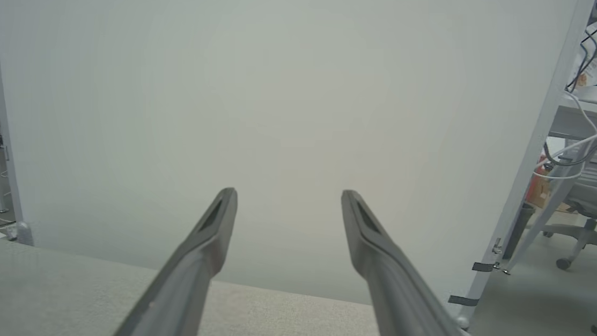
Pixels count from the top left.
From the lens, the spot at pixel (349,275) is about 24 inches away.
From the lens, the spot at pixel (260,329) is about 14 inches away.
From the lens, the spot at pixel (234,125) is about 22 inches away.
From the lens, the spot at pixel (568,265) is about 66 inches away.
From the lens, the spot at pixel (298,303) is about 17 inches away.
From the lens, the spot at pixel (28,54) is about 22 inches away.
